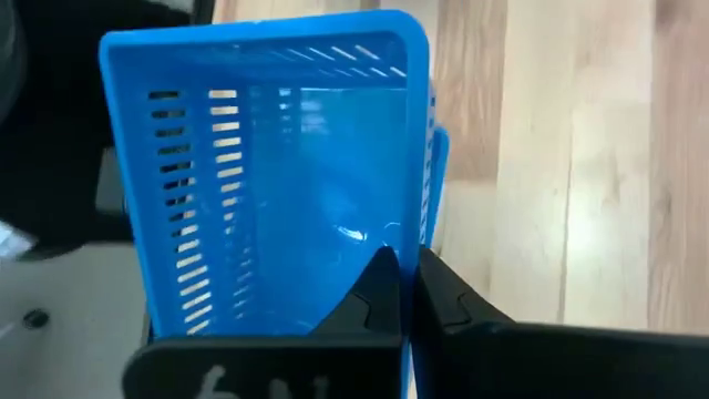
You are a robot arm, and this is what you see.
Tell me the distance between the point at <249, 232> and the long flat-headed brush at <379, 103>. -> No long flat-headed brush in view
